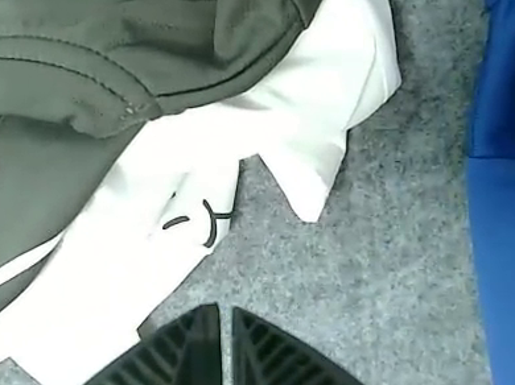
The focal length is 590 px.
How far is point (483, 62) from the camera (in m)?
0.190
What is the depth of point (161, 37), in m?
0.169
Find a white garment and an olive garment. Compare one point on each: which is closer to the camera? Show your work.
White garment: at (141, 235), depth ≈ 20.4 cm
Olive garment: at (15, 34), depth ≈ 17.4 cm
Depths: 17.4 < 20.4
Answer: olive garment
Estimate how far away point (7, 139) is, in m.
0.192
